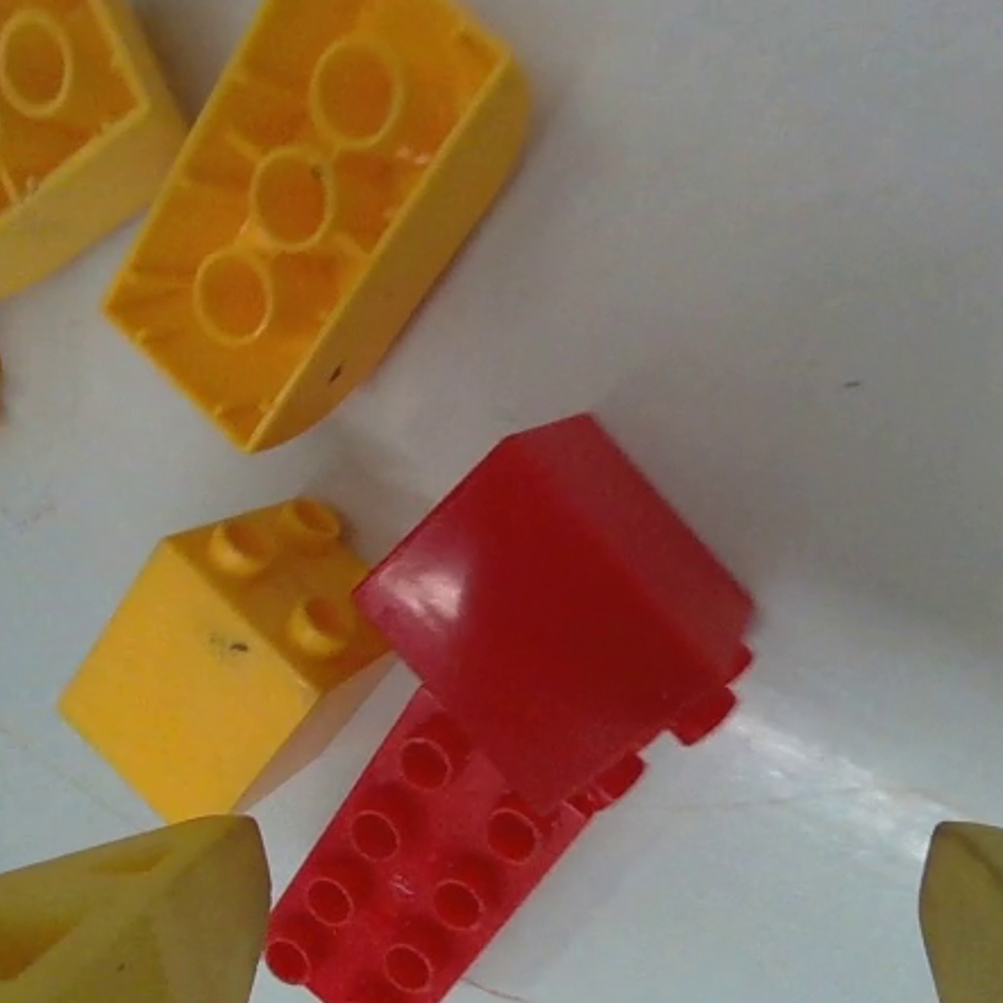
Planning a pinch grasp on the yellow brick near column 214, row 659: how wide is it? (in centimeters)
3.2 centimeters.
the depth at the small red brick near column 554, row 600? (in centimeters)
10.7 centimeters.
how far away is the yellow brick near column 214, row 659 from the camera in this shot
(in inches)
4.9 inches.
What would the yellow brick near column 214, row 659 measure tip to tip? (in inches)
2.0 inches.
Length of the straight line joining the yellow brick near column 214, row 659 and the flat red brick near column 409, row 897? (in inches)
1.9 inches.
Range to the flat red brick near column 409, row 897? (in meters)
0.138 meters.
